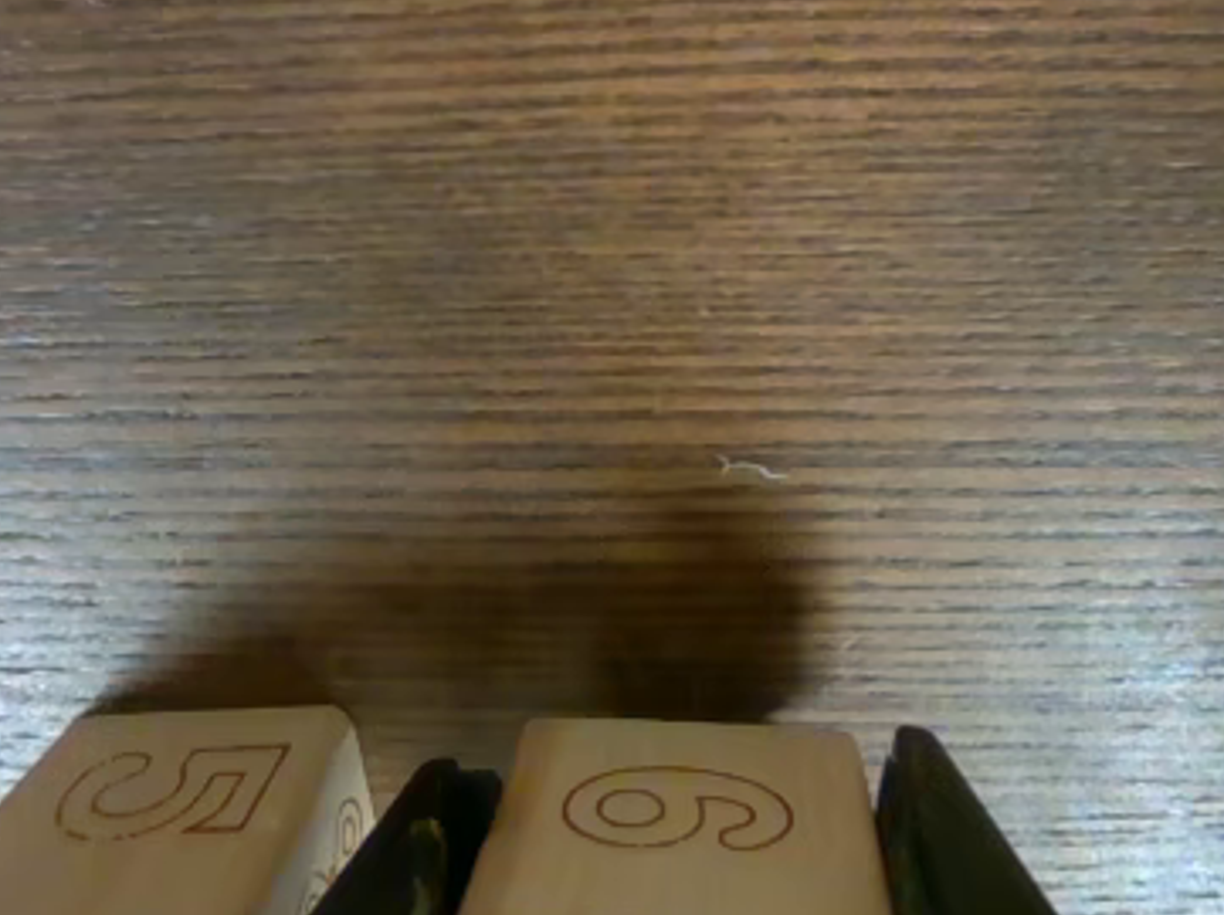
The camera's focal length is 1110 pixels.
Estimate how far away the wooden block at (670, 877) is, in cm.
7.6
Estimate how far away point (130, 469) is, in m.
0.106
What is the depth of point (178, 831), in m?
0.090
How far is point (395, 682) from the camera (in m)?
0.111
